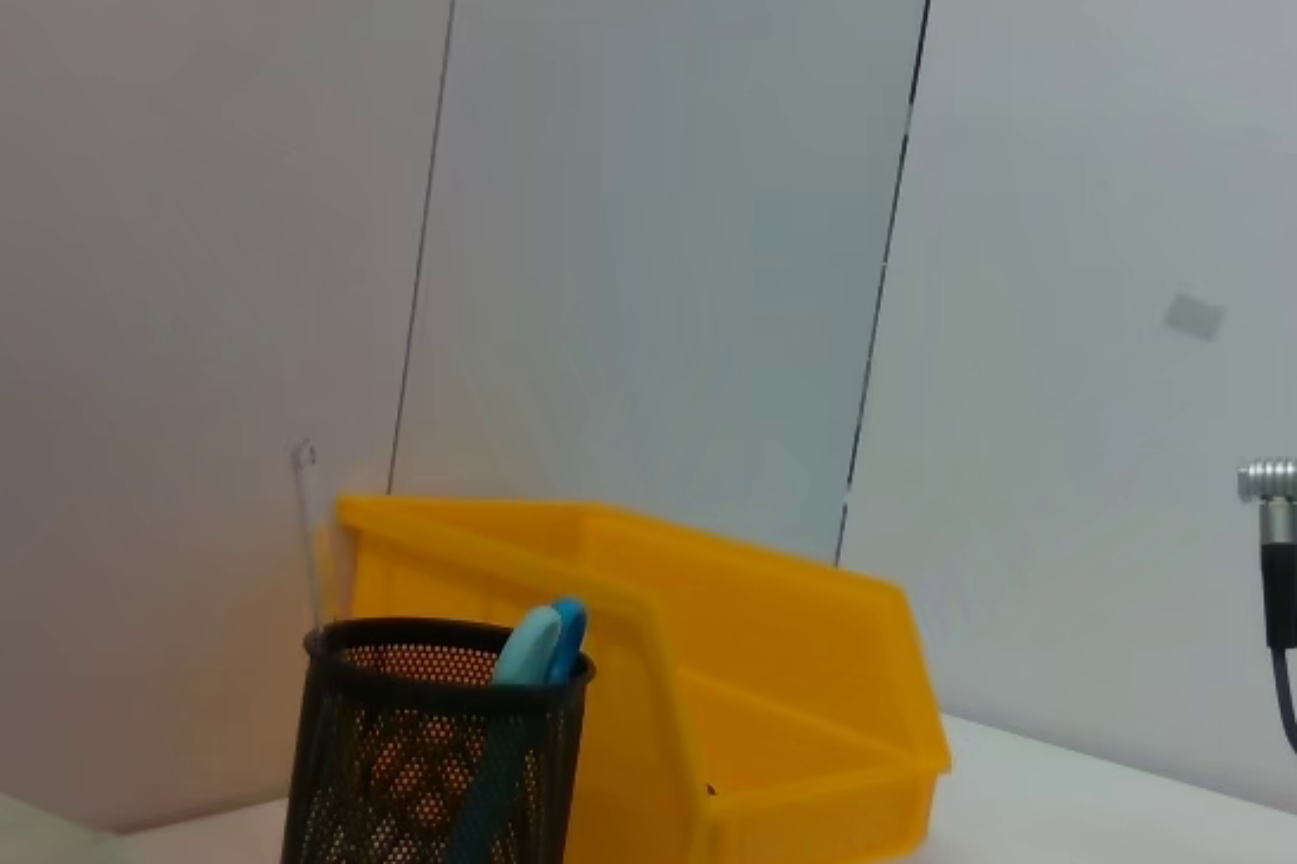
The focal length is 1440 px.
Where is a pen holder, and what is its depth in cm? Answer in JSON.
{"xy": [434, 770], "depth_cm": 38.3}
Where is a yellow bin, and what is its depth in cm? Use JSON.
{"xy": [765, 753], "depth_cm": 58.9}
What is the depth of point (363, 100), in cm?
55.6
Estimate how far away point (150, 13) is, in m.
0.478
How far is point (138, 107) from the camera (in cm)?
48.0
